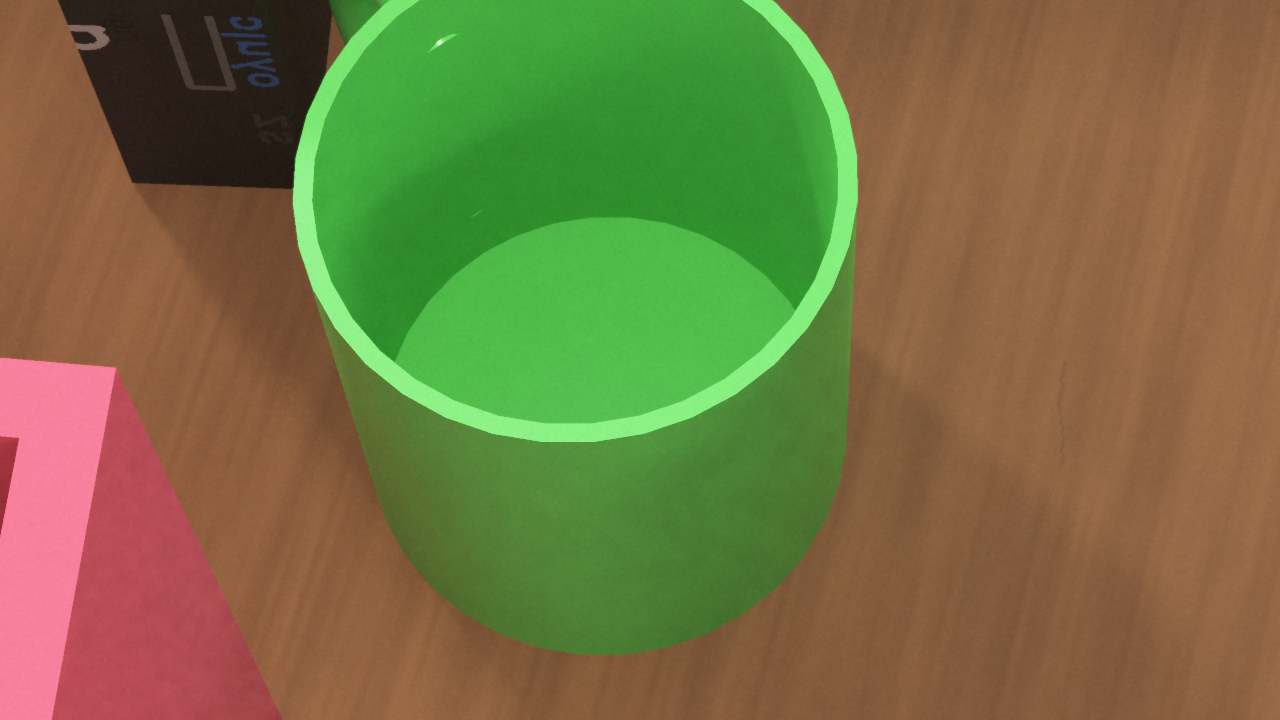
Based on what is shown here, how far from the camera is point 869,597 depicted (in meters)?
0.598

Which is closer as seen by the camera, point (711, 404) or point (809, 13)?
point (711, 404)

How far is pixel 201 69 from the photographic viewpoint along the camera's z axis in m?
0.590

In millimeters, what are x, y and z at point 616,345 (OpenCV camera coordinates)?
(-4, -3, 615)

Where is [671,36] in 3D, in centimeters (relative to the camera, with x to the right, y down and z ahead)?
(0.5, -5.4, 55.5)

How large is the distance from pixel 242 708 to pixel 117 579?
0.100m

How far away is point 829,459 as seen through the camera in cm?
57.9

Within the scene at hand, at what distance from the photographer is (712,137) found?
1.911 ft

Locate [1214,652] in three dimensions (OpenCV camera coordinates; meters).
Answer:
(0.102, 0.052, 0.592)

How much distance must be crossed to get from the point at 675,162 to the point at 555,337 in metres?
0.042

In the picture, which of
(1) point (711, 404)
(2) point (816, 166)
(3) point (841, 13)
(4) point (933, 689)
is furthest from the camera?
(3) point (841, 13)

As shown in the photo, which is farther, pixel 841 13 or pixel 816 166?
pixel 841 13

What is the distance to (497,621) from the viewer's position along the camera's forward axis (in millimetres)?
592

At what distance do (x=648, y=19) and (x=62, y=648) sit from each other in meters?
0.177

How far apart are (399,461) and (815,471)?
0.075 meters

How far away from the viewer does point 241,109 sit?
604 millimetres

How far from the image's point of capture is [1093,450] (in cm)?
60.8

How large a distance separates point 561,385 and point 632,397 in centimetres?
1.3

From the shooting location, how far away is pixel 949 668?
593mm

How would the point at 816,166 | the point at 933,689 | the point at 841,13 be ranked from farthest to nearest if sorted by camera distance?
the point at 841,13 → the point at 933,689 → the point at 816,166

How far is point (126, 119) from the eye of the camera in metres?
0.611

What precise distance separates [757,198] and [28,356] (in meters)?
0.141
